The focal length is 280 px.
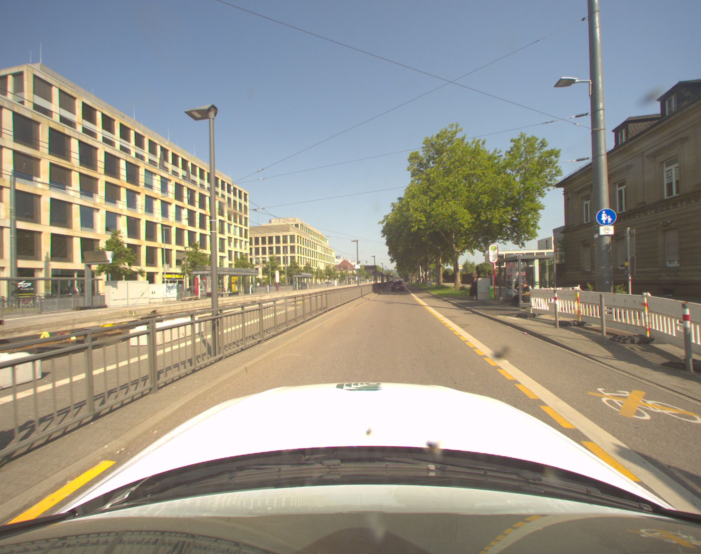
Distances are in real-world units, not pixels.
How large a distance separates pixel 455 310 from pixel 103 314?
17.6 meters

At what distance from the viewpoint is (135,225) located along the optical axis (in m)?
39.4

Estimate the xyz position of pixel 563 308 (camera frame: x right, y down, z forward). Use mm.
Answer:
(8187, 1207, 10412)

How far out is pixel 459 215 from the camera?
74.8ft

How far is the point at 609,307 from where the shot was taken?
23.6 ft

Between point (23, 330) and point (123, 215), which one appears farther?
point (123, 215)

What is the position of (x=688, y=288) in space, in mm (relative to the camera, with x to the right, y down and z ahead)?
(17754, 601, 14137)

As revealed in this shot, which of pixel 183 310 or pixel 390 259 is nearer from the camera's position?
pixel 183 310

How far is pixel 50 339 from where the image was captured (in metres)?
9.27

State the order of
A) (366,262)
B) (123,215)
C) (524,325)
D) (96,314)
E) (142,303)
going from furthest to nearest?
(366,262), (123,215), (142,303), (96,314), (524,325)

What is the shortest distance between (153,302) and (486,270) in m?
47.2

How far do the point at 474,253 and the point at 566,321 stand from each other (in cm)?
3670

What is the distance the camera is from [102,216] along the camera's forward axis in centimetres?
3470

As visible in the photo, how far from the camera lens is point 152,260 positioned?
41.8 meters

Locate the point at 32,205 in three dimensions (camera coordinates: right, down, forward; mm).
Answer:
(-32061, -7146, 28516)

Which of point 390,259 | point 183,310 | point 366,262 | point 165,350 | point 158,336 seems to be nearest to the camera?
point 165,350

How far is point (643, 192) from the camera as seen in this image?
16.8 metres

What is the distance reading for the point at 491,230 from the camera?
3408 centimetres

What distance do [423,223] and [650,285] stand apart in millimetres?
15529

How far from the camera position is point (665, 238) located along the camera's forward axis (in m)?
15.6

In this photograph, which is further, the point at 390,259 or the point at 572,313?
the point at 390,259

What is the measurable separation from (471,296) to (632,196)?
11833 millimetres

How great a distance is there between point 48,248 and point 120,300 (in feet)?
66.1
